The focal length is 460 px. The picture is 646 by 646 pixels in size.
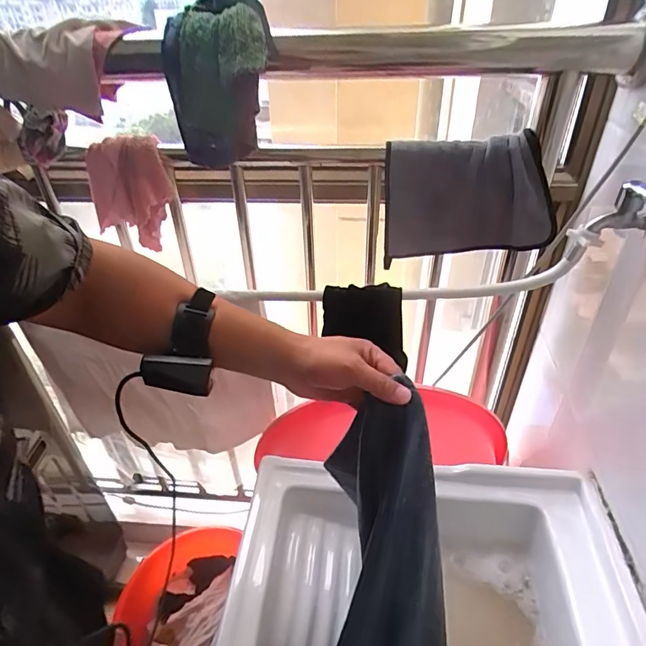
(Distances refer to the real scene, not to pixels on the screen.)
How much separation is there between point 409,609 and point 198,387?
340mm

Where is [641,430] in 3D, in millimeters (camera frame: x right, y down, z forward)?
(706, 239, 1029)

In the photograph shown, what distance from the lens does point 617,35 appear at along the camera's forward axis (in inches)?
23.14

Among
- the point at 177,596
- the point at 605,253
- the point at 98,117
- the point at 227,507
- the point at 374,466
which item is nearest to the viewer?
the point at 374,466

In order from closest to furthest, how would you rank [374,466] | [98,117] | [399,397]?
1. [399,397]
2. [374,466]
3. [98,117]

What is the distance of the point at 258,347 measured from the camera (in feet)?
1.571

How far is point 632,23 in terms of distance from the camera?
57.7 cm

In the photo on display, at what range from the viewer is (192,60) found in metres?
0.672

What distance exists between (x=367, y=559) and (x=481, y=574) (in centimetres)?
28.2

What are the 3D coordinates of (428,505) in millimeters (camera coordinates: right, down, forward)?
(115, 199, 507)

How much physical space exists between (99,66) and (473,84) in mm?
549

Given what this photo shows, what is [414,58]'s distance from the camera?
0.625 metres

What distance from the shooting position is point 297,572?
72.8 cm

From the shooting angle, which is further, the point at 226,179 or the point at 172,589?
the point at 172,589

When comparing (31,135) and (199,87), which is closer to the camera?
(199,87)

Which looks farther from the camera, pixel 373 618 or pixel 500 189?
pixel 500 189

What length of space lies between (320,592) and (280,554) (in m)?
0.083

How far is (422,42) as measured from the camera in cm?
58.3

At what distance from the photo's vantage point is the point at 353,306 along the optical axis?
0.693 m

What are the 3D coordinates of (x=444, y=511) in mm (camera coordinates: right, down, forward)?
(191, 296, 727)

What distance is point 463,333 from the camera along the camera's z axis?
1.033 m

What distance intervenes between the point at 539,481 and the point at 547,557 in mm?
104

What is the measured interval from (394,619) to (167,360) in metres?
0.380
